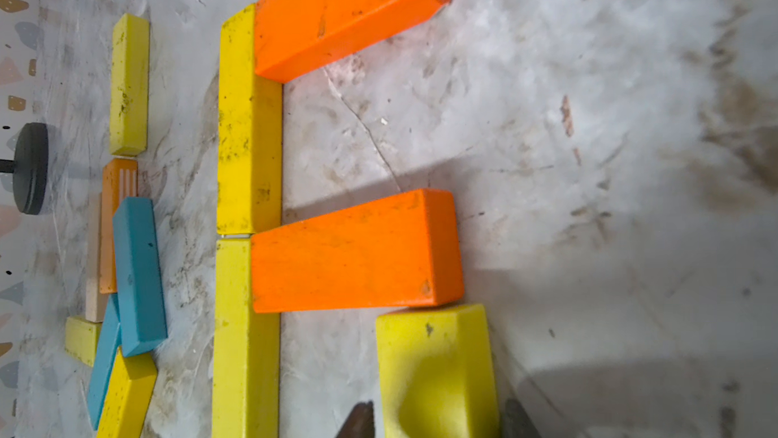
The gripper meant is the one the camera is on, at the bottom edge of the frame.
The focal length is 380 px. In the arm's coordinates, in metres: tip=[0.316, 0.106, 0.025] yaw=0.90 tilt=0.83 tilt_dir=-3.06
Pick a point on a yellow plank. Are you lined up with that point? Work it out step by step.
Yellow plank: pixel (438, 369)
Where the gripper would land if lowered straight down: (440, 423)
Offset right in the picture ≈ 0.002 m
Offset up in the picture ≈ 0.013 m
Picture right, in the arm's axes = (cos(yaw), sin(yaw)) = (cos(0.90), sin(0.90)) = (0.622, 0.783)
Picture up, in the arm's axes = (-sin(yaw), cos(yaw)) = (-0.783, 0.622)
Move = offset right × picture right + offset up × picture up = 0.002 × (0.622, 0.783) + 0.013 × (-0.783, 0.622) = (-0.009, 0.010) m
Goal = tip + move = (0.316, 0.106) + (-0.009, 0.010) = (0.307, 0.116) m
Length of the move = √((-0.009)² + 0.010²) = 0.013 m
Lined up (within 0.02 m)? 0.013 < 0.02, so yes
